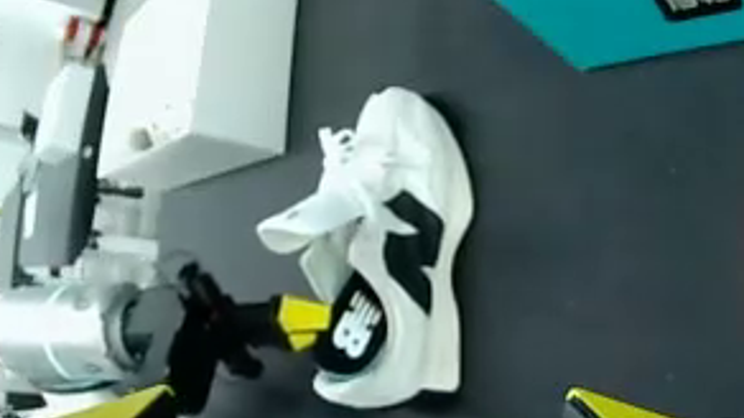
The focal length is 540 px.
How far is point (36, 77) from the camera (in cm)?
430.5
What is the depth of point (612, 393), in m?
0.354
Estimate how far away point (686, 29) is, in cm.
31.7
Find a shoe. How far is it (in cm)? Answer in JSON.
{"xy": [378, 233], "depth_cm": 42.9}
